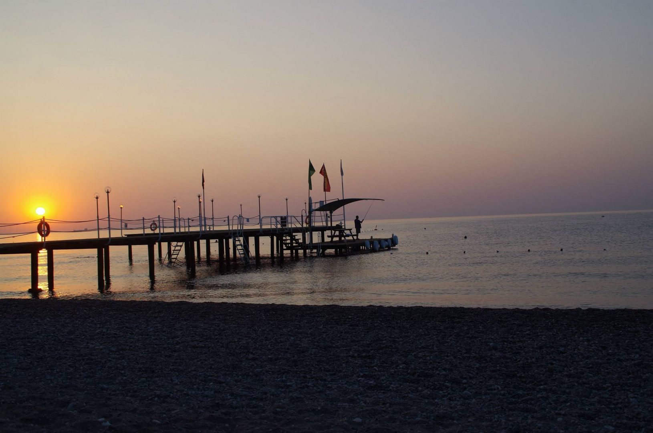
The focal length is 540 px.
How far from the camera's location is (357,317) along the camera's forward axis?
13.0 meters

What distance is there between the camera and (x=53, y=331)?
11086 millimetres

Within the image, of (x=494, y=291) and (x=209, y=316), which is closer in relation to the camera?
(x=209, y=316)

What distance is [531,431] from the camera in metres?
5.62

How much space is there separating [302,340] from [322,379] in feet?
8.56

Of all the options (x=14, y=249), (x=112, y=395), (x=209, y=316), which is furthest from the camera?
(x=14, y=249)

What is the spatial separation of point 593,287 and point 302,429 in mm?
20987

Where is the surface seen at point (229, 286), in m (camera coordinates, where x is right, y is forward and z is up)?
(-4.64, 25.97, -3.34)

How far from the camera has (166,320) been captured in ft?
42.0

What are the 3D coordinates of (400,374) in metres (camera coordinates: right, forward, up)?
(1.07, 7.84, -2.28)

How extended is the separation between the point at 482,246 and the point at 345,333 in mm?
51950

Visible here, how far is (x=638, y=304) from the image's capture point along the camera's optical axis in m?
18.5

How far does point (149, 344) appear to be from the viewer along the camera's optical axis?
998cm

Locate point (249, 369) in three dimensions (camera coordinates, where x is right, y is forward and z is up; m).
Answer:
(-1.17, 8.23, -2.31)

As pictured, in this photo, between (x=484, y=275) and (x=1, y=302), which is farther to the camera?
(x=484, y=275)

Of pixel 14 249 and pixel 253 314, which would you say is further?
pixel 14 249

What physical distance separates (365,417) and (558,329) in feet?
22.1

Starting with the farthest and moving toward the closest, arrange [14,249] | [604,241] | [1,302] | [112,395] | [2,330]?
1. [604,241]
2. [14,249]
3. [1,302]
4. [2,330]
5. [112,395]

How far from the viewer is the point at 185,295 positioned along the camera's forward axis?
2258cm

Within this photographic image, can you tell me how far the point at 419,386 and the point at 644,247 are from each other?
47.2m

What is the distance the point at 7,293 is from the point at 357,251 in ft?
95.2

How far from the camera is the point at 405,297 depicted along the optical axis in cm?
2098

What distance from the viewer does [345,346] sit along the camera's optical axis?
31.8 ft
